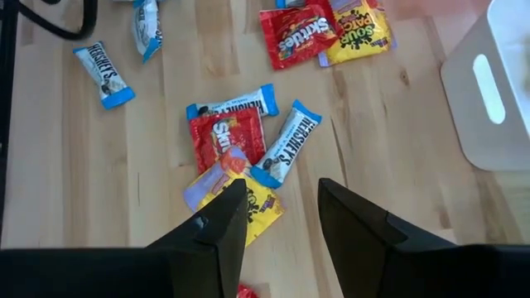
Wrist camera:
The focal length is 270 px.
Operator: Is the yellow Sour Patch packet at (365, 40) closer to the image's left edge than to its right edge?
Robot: No
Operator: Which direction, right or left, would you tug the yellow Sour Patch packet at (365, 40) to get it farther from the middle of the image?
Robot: Right
